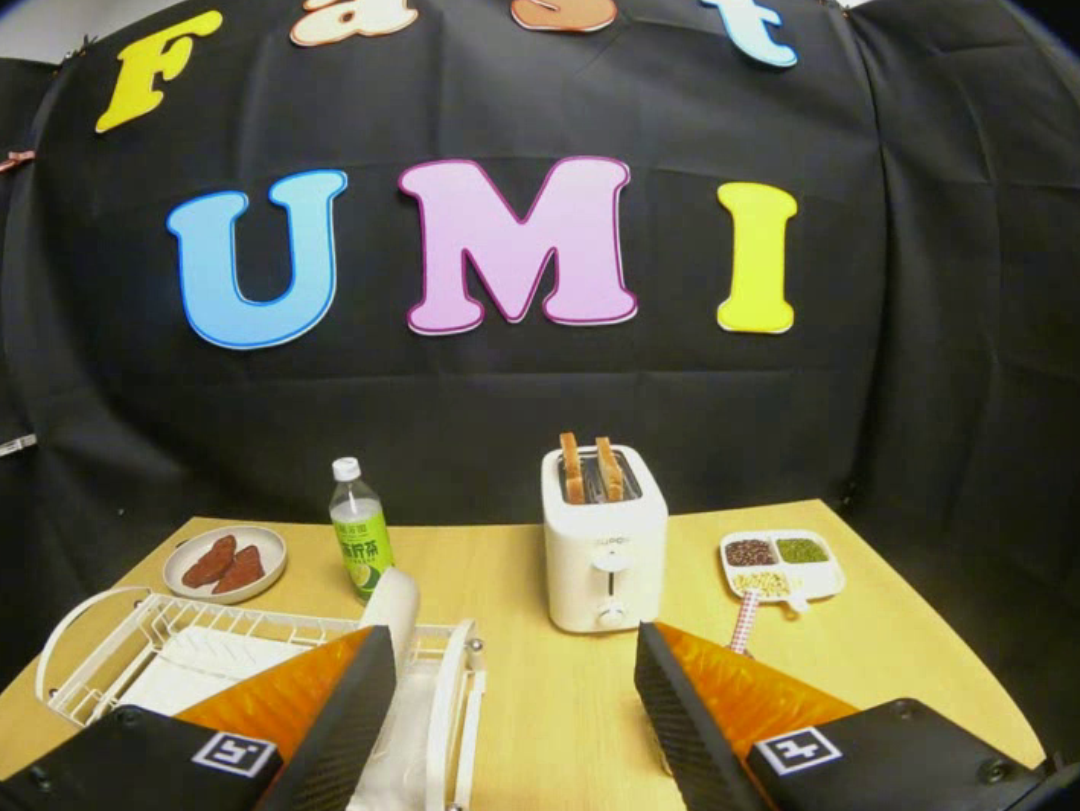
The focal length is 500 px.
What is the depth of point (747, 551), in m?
0.593
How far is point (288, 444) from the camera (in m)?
0.766
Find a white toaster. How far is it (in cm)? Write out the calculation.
Position in the image: (603, 534)
Opposite edges: (545, 542), (667, 533)
Size in the image = √((667 − 545)² + (542 − 533)²) = 122 px
True size ≈ 11.7 cm
Depth = focal length × true size ÷ size in the image = 500 × 11.7 ÷ 122 = 48.0 cm
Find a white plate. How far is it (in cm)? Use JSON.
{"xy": [250, 537], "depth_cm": 68.2}
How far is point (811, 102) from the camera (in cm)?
64.6
